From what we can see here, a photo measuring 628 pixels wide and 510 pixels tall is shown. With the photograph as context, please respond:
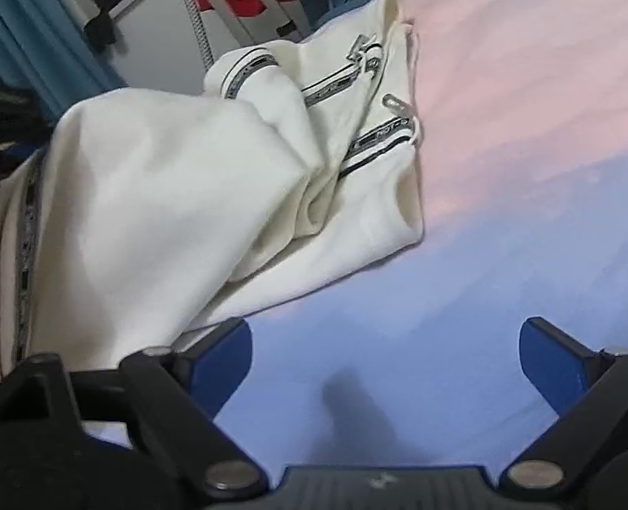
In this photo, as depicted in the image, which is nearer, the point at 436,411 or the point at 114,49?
the point at 436,411

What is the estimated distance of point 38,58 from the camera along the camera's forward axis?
1.601m

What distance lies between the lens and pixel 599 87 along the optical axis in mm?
229

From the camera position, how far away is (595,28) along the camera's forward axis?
26.2 cm

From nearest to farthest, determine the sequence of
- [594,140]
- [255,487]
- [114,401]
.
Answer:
[255,487] < [114,401] < [594,140]

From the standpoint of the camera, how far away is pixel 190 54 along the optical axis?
1667mm

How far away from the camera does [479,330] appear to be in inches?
7.20

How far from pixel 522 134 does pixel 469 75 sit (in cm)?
8.5

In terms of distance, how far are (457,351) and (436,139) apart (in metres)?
0.146

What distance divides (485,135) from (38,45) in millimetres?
1839

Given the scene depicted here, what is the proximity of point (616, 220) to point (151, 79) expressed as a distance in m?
1.839

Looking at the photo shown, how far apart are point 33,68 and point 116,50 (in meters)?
0.338

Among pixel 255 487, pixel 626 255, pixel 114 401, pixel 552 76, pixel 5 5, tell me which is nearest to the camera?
pixel 255 487

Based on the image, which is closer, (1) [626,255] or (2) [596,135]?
(1) [626,255]

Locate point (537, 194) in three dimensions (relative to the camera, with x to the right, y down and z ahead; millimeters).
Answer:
(97, -26, 210)

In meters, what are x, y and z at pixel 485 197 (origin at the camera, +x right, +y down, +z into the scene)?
(0.079, -0.027, 0.232)

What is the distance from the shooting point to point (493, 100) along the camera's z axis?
0.276 m

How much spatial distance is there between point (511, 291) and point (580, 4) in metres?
0.234

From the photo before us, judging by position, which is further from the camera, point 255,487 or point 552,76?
point 552,76

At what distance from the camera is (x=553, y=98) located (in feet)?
0.805

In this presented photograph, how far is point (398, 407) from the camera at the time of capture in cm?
18.5

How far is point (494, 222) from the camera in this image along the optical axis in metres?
0.217

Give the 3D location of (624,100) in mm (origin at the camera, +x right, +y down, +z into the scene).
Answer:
(149, -74, 211)
